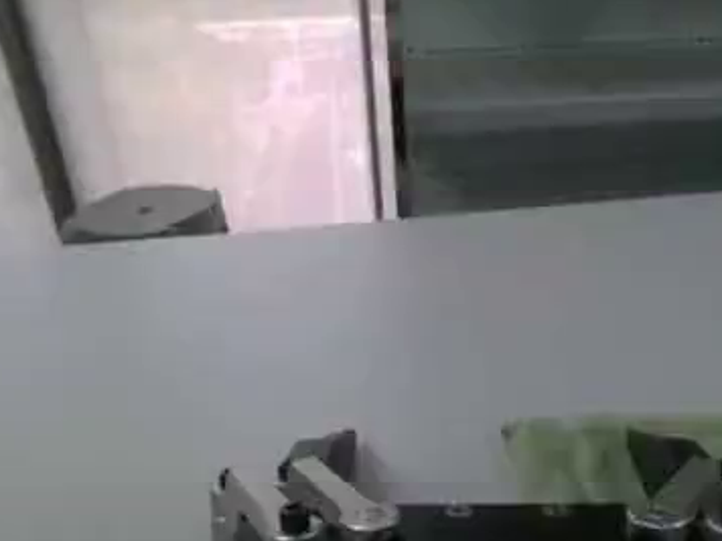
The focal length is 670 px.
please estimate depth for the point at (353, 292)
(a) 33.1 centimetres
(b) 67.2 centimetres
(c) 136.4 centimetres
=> a
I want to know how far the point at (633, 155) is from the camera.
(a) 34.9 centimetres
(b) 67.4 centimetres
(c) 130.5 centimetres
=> c
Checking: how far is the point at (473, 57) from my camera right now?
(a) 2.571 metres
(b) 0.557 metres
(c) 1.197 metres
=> c
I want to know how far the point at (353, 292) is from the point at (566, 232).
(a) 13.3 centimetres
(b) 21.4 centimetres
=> a
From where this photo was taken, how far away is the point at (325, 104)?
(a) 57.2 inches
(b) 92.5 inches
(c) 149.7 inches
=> a
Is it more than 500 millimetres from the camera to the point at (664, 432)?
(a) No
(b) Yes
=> a
